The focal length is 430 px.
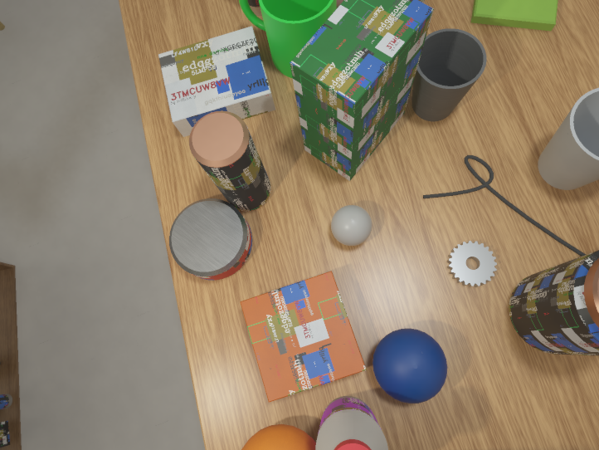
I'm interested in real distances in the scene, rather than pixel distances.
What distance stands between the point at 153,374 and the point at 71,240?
1.769 feet

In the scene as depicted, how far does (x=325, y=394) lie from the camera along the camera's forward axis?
1.423ft

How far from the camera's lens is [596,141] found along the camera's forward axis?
17.86 inches

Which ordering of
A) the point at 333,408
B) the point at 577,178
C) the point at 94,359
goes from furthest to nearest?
the point at 94,359
the point at 577,178
the point at 333,408

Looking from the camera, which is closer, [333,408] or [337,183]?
[333,408]

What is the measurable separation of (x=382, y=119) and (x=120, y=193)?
1267 mm

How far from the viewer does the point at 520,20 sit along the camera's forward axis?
51.2 centimetres

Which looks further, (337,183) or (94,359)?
(94,359)

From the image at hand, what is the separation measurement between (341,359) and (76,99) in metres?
1.60

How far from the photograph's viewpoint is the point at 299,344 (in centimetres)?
40.9

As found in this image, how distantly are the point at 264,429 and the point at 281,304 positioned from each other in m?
0.11

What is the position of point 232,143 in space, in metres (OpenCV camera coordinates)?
(-0.056, -0.069, 0.368)

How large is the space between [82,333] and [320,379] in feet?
4.02

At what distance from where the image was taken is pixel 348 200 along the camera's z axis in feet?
1.59

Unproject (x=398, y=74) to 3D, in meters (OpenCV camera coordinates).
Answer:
(0.087, -0.132, 0.385)

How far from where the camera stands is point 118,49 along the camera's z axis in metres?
1.66

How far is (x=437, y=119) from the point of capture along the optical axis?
49.6 cm

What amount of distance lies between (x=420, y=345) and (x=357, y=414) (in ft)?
0.30

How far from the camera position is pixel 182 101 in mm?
495

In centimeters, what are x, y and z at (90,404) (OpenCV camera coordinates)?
(-64.1, 55.2, 131.1)

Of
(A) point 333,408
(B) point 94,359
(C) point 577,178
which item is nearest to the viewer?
(A) point 333,408

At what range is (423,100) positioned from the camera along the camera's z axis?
0.46m
